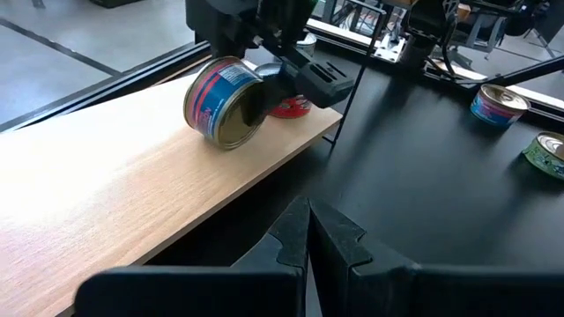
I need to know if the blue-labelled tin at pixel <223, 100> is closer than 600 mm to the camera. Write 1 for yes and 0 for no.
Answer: 1
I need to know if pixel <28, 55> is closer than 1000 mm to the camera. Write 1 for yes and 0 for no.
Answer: 0
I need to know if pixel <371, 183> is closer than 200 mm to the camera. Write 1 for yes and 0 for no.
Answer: 0
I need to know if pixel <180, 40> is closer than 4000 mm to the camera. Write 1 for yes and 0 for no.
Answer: 1
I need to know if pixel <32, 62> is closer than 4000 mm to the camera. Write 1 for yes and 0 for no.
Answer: 1
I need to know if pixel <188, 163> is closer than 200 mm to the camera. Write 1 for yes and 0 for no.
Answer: 0
